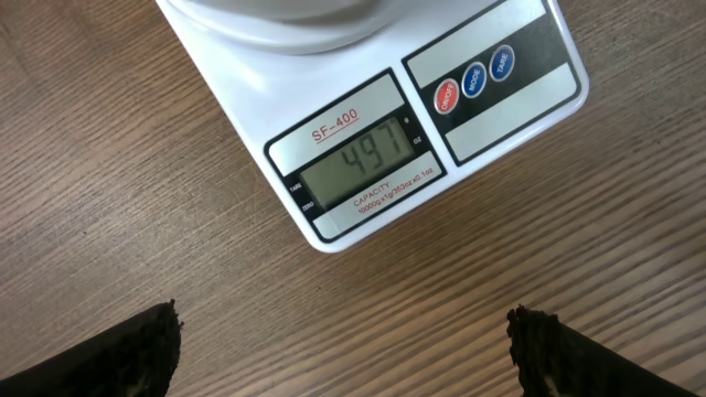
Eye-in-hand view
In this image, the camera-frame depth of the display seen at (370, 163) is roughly 16.5 centimetres.
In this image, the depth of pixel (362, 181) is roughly 16.7 centimetres.
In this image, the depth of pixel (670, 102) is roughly 18.2 centimetres.
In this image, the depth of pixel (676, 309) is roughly 19.4 centimetres.
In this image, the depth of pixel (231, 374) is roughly 19.6 centimetres.
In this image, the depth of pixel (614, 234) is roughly 18.9 centimetres.
